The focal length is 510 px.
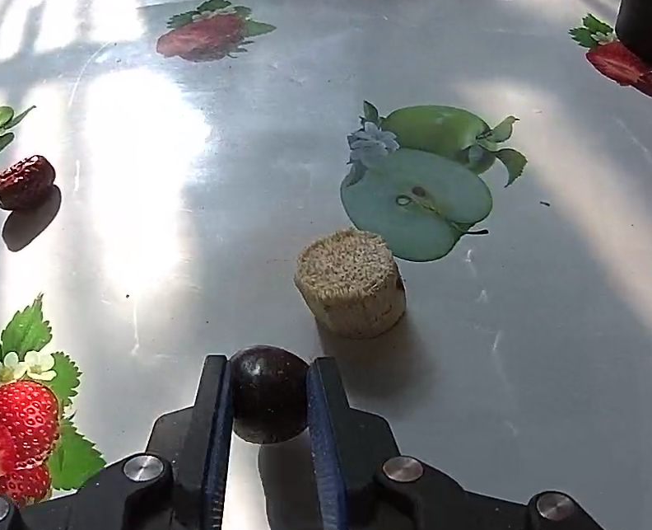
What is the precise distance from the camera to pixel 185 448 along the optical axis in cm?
8.1

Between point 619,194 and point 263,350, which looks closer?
point 263,350

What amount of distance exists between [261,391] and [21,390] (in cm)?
9.7

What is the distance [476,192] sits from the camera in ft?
0.64

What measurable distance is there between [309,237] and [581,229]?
108 mm

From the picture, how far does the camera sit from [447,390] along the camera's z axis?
150mm

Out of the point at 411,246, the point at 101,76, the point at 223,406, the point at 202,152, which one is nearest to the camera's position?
the point at 223,406

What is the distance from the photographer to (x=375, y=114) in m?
0.23

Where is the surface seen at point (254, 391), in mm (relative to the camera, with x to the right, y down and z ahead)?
(-18, 32, 125)

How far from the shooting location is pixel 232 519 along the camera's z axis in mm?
130

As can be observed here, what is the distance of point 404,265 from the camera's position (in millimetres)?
177

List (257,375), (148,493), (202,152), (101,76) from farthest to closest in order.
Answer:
(101,76) > (202,152) > (257,375) > (148,493)

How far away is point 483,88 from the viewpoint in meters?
0.23

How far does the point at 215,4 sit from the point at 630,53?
27.9 centimetres

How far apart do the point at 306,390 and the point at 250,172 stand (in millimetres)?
110

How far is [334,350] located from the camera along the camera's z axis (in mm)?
160

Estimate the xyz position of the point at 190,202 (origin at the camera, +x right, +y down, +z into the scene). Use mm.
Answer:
(-55, -25, 200)

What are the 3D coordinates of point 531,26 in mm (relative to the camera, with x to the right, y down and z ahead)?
(132, -144, 272)

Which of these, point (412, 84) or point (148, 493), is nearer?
point (148, 493)

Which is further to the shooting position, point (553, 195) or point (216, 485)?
point (553, 195)

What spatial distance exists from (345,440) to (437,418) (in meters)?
0.07

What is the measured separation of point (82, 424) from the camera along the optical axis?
0.482 feet

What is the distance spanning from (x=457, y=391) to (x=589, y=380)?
46 millimetres
